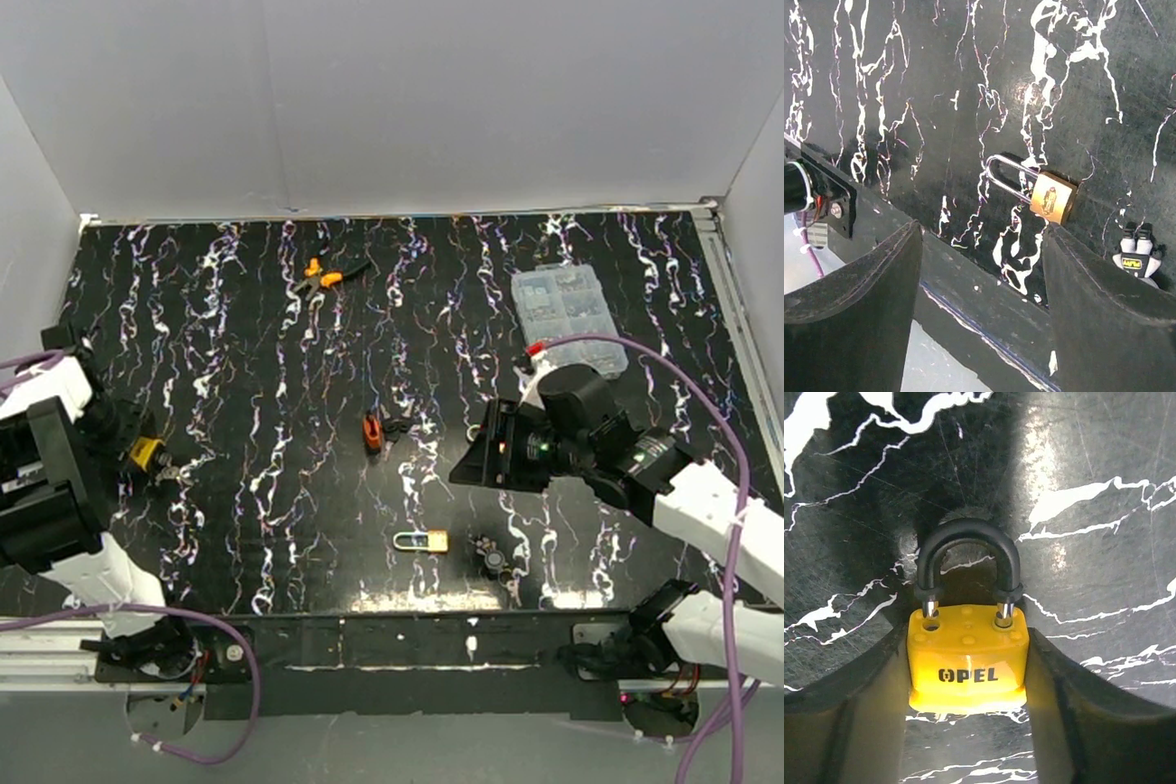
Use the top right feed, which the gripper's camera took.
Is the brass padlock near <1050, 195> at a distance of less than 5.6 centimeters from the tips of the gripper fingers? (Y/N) N
